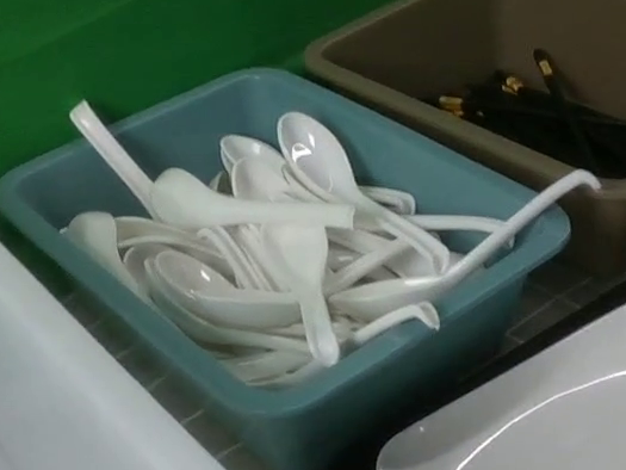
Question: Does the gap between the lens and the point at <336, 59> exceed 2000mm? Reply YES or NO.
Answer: NO

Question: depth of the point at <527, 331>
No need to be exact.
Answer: 647mm

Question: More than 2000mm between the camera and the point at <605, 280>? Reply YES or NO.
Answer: NO

